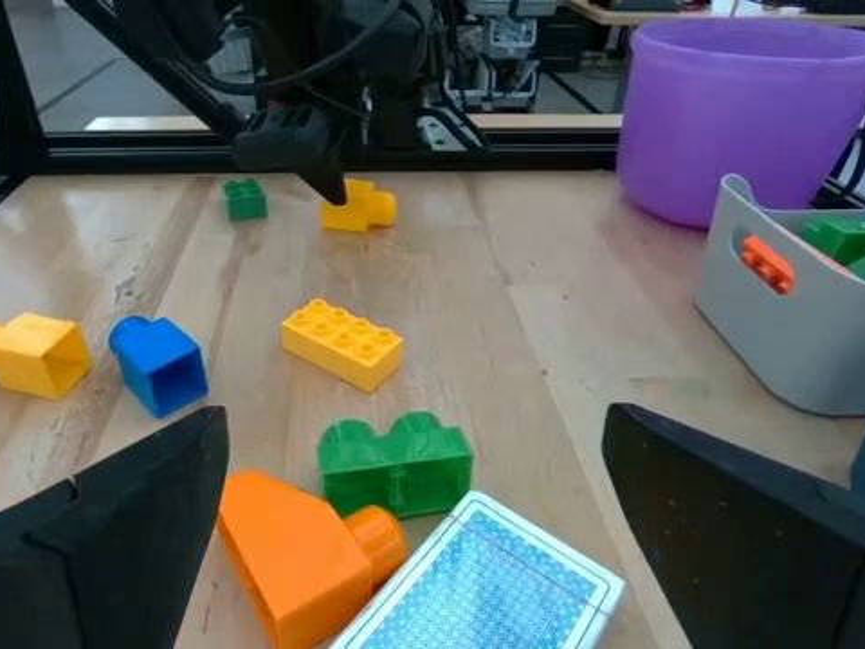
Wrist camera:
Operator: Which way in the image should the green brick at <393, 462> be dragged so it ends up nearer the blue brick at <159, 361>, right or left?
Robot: Left
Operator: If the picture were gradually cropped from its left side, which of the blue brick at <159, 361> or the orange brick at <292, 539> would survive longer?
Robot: The orange brick
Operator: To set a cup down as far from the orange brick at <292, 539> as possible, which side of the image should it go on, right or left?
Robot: Right
